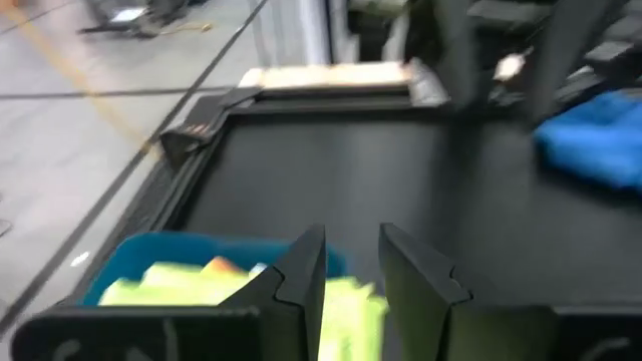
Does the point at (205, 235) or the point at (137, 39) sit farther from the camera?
point at (137, 39)
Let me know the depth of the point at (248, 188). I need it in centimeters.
38.7
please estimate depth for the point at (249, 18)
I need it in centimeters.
360.6
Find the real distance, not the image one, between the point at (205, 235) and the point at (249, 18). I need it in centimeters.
384.0
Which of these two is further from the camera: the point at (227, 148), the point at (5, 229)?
point at (5, 229)
